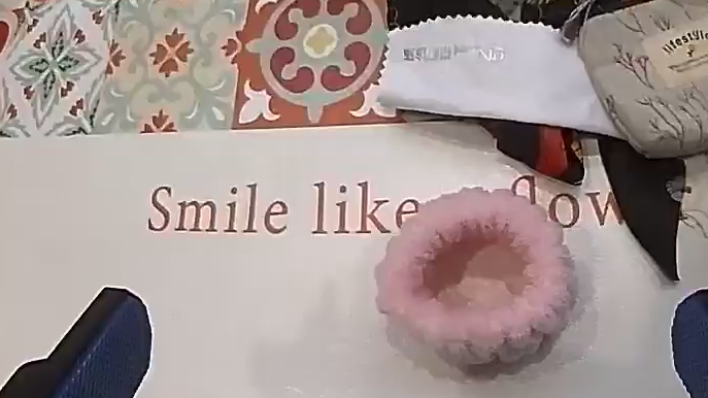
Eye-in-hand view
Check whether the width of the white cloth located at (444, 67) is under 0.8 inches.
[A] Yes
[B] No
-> [B]
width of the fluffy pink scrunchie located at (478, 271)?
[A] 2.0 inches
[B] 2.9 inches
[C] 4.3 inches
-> [B]
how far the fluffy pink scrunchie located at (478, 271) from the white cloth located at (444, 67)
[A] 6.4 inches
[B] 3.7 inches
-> [B]
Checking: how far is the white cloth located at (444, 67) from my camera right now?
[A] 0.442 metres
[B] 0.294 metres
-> [B]
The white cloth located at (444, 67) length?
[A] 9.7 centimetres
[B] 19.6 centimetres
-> [A]
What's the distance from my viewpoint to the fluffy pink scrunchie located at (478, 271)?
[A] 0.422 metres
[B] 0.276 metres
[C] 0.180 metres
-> [B]
